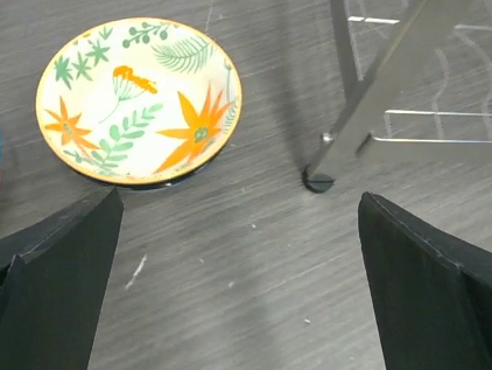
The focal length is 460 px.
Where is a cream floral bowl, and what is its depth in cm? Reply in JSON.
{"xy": [140, 97], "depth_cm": 32.2}
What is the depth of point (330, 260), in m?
0.312
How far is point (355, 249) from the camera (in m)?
0.318
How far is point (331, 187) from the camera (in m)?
0.337
